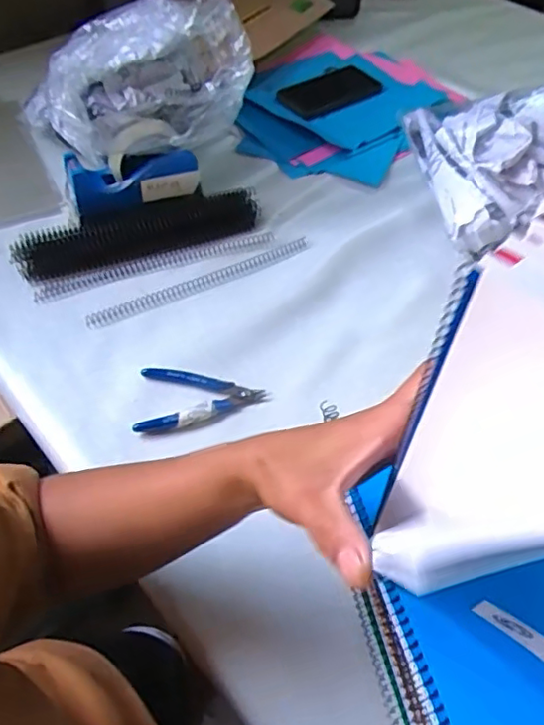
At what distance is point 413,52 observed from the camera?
43.74 inches

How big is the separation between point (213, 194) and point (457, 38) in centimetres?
72.4

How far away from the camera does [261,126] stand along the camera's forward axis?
841mm

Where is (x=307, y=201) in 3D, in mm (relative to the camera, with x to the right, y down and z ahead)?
(47, -213, 770)

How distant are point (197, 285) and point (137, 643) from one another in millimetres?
442

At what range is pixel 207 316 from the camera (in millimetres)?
636

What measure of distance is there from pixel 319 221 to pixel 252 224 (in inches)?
3.37

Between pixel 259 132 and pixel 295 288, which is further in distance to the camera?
pixel 259 132

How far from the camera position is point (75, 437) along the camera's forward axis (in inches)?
21.75

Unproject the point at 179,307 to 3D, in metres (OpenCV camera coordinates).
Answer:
(-0.103, -0.061, 0.649)

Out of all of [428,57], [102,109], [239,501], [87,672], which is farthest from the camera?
[428,57]

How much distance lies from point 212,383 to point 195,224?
0.722 ft

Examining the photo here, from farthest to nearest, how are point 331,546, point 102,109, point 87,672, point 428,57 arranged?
1. point 428,57
2. point 102,109
3. point 87,672
4. point 331,546

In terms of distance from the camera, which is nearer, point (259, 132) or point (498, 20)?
point (259, 132)

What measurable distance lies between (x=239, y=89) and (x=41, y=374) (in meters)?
0.38

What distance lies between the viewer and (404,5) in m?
1.17

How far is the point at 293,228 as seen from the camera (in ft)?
2.37

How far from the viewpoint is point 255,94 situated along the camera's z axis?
34.49 inches

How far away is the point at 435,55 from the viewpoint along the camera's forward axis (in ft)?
3.66

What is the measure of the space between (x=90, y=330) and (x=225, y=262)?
17.6 cm

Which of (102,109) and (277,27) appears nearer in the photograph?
(102,109)

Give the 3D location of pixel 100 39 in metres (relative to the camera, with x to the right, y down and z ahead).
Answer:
(-0.189, -0.358, 0.630)

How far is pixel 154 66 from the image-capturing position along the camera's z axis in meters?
0.69
